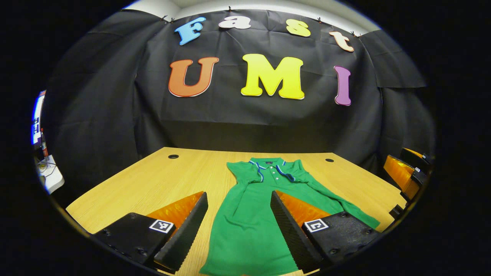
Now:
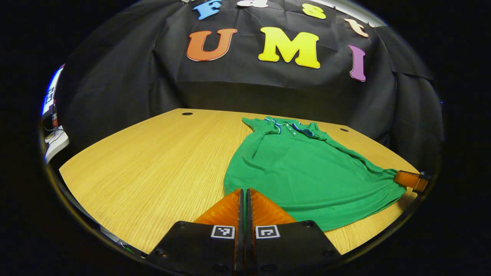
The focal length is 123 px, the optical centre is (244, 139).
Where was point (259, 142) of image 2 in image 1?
[241, 196]
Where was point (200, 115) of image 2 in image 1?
[186, 159]
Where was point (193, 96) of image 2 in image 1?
[178, 135]
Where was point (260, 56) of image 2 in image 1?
[242, 91]
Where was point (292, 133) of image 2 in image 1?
[274, 178]
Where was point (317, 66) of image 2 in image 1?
[301, 96]
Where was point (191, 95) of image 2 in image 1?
[176, 134]
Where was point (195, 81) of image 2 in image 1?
[179, 120]
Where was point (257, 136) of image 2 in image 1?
[239, 189]
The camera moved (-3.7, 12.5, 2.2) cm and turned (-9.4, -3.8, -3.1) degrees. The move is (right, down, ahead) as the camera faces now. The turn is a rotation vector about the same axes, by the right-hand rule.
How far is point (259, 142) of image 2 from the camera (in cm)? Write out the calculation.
In image 1: (241, 196)
Lens distortion: too large to triangulate
Depth by eye ≈ 30.8 cm
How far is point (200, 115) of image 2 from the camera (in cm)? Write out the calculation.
In image 1: (186, 159)
Lens distortion: too large to triangulate
Depth by eye ≈ 50.8 cm
